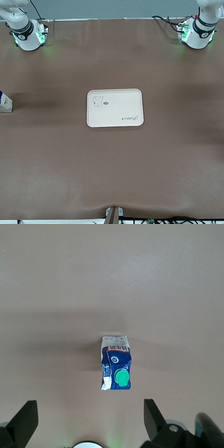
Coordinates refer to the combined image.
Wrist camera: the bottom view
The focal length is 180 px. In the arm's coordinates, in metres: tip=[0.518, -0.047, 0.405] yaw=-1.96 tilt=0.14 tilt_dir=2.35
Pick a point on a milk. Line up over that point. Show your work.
Milk: at (115, 363)
Spot straight below the gripper: (105, 323)
Gap right in the picture ≈ 0.027 m
Gap up in the picture ≈ -0.054 m
Picture right, in the arm's axes = (cos(yaw), sin(yaw)) = (cos(-1.96), sin(-1.96)) = (-0.379, -0.925)
Picture up, in the arm's axes = (-sin(yaw), cos(yaw)) = (0.925, -0.379)
Move = gap right · picture right + gap up · picture up = 0.027 · (-0.379, -0.925) + (-0.054) · (0.925, -0.379) = (-0.060, -0.005) m
Target = tip + move = (0.518, -0.047) + (-0.060, -0.005) = (0.458, -0.052) m
Distance to move = √((-0.060)² + (-0.005)²) = 0.060 m
Already lined up (within 0.02 m)? 0.060 ≥ 0.02, so no
